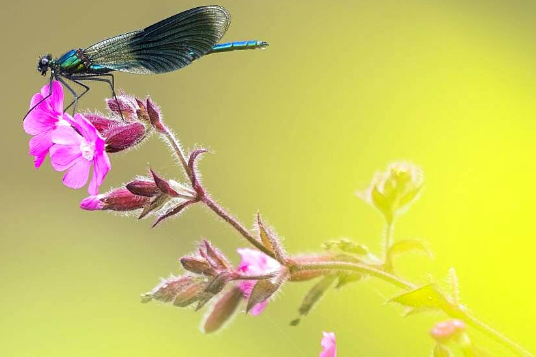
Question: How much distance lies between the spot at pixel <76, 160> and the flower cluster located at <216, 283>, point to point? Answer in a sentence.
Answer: The straight-line distance between the spot at pixel <76, 160> and the flower cluster located at <216, 283> is 3.9 centimeters.

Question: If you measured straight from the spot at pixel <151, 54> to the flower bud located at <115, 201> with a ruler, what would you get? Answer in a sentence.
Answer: distance from the spot at pixel <151, 54> to the flower bud located at <115, 201> is roughly 3.2 centimeters

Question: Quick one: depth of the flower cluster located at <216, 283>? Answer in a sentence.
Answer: The flower cluster located at <216, 283> is at a depth of 19.5 centimeters.

